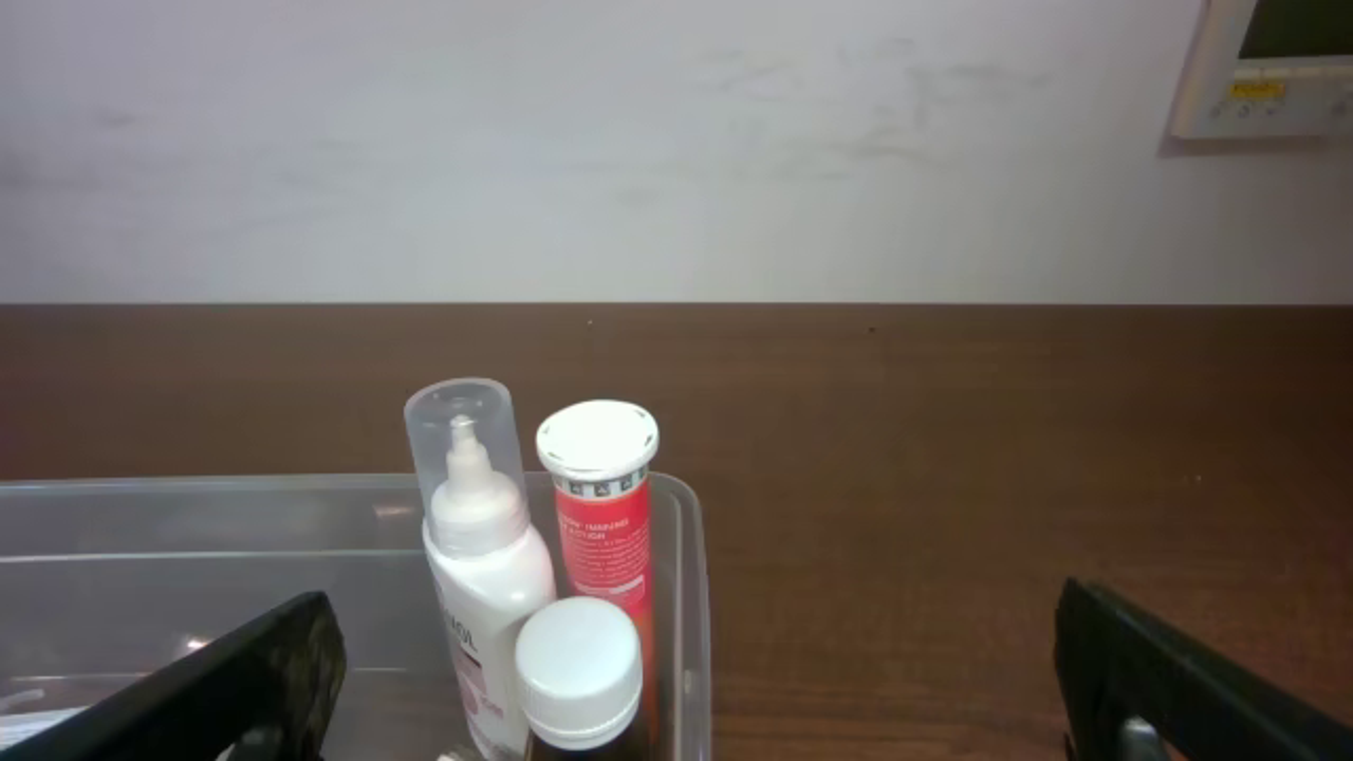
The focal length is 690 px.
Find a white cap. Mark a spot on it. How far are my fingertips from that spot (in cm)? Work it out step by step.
Where the fingertips would meet: pixel (668, 629), depth ≈ 9.5 cm
White cap: pixel (580, 664), depth ≈ 15.9 cm
Ahead = object depth − fingertip depth = 15.9 − 9.5 = 6.4 cm
Right of the fingertips ≈ -2.1 cm
Down from the fingertips ≈ 3.2 cm
Total distance = √(ahead² + right² + down²) = √(6.4² + (-2.1)² + 3.2²) = 7.5 cm
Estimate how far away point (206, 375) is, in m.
0.544
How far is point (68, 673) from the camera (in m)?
0.294
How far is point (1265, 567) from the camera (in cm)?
33.0
